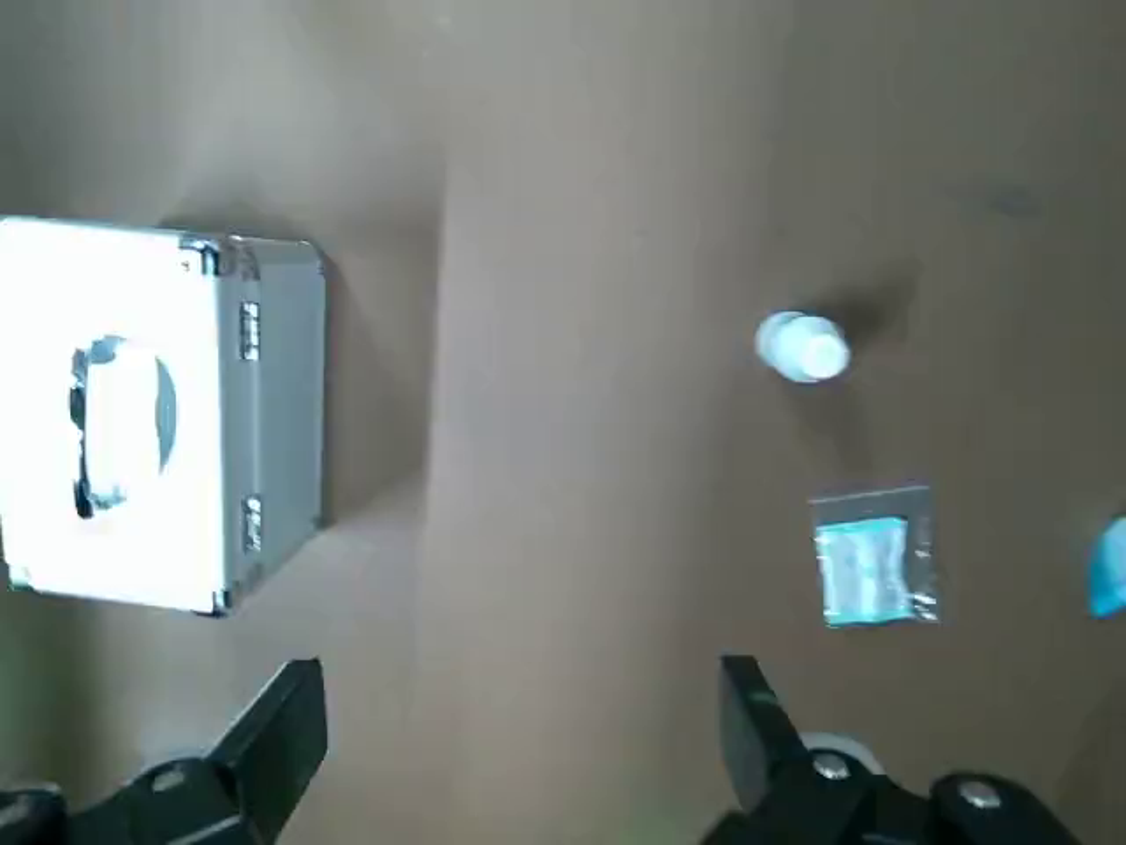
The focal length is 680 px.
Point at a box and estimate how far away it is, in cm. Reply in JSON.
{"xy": [162, 352], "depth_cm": 41.7}
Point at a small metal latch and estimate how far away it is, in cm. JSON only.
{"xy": [248, 312], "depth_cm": 44.0}
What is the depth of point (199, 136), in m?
0.537
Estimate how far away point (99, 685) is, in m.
0.660
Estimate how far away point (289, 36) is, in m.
0.514
